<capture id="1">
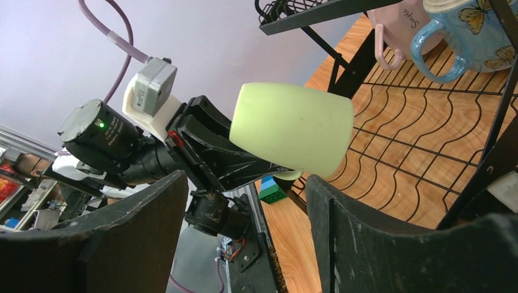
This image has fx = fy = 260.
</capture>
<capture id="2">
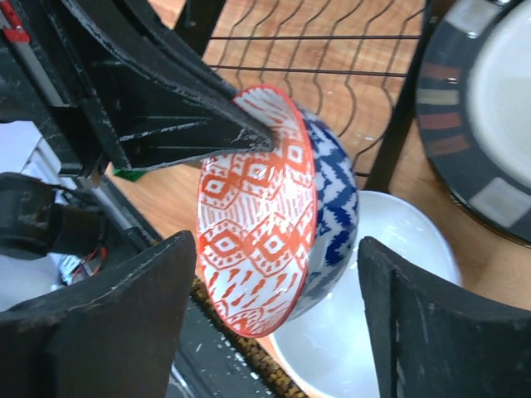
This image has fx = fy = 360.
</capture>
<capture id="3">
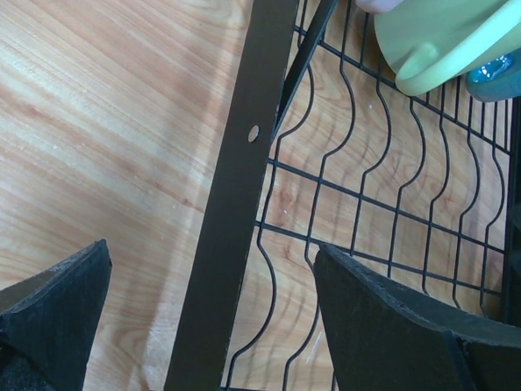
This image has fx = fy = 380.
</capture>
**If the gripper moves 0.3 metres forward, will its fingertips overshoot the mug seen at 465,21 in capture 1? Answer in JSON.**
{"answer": true}

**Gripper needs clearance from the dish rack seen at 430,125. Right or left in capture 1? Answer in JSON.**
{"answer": "left"}

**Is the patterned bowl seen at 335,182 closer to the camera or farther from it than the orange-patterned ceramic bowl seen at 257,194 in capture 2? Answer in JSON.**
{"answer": "closer"}

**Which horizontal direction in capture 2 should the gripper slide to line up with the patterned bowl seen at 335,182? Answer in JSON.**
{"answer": "right"}

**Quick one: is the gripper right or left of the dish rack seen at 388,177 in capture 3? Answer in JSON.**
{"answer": "left"}

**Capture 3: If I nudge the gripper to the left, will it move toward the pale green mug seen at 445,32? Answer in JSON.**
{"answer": false}

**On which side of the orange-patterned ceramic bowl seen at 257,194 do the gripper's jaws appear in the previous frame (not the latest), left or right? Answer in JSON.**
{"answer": "right"}

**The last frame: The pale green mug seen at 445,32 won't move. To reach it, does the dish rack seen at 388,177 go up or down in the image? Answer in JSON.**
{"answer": "up"}

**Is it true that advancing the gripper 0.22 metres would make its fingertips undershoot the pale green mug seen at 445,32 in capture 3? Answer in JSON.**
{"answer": false}

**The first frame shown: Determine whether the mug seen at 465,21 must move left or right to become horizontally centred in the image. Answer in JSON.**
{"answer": "left"}

